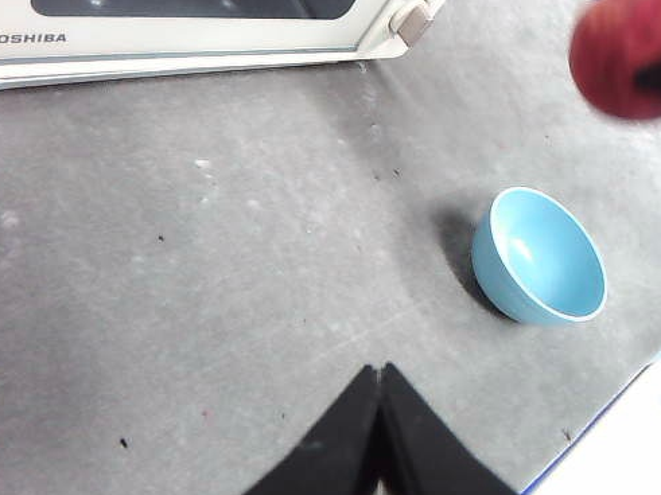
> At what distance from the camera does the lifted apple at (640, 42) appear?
About 25.2cm.
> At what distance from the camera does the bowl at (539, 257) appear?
About 53.1cm.
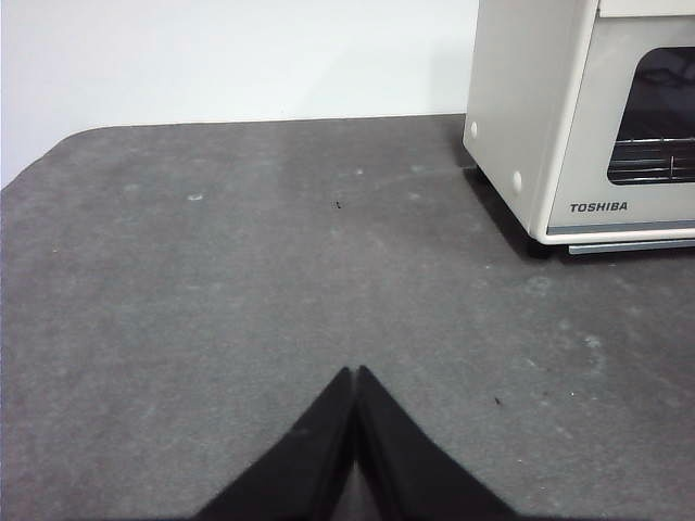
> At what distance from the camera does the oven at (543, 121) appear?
About 33.1cm.
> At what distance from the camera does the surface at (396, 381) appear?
About 28.4cm.
